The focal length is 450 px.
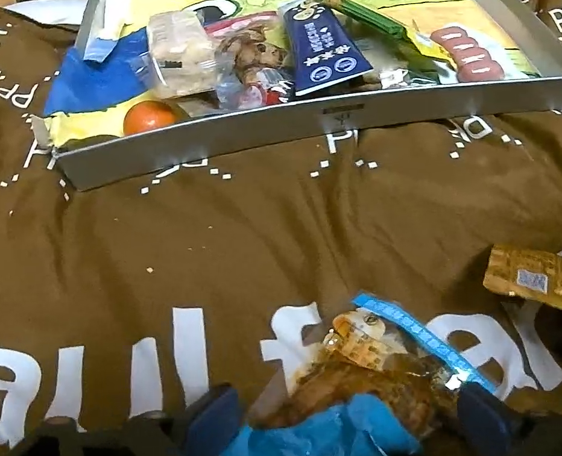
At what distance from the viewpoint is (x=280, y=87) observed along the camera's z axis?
10.34 inches

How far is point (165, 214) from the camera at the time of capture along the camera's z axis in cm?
22.8

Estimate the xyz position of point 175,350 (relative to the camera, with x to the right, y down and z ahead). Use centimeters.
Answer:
(-4.1, 4.6, 16.4)

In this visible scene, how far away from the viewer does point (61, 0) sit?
0.358m

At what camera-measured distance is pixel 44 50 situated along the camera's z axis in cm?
30.4

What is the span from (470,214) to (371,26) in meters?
0.144

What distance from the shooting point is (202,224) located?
22.2 centimetres

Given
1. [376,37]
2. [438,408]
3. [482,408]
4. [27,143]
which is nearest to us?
[482,408]

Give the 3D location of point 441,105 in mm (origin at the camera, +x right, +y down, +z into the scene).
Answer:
(97, -79, 259)

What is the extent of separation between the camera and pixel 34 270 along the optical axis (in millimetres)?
196

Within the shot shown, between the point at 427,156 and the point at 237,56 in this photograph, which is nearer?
the point at 427,156

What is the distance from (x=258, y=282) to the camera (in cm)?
19.5

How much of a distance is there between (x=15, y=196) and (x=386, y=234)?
207mm

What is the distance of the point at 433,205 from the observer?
0.756 feet

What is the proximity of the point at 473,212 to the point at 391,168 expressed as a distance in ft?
0.174

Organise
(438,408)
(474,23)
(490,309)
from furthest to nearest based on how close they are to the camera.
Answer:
(474,23)
(490,309)
(438,408)

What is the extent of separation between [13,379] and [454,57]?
0.321 m

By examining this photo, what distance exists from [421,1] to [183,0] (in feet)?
0.700

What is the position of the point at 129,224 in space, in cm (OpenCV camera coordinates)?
(-7.8, -0.3, 22.3)

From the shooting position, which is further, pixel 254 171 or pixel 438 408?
pixel 254 171

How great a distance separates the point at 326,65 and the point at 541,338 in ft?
0.613

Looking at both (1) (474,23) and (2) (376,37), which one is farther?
(1) (474,23)

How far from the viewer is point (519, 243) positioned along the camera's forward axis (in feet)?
0.682
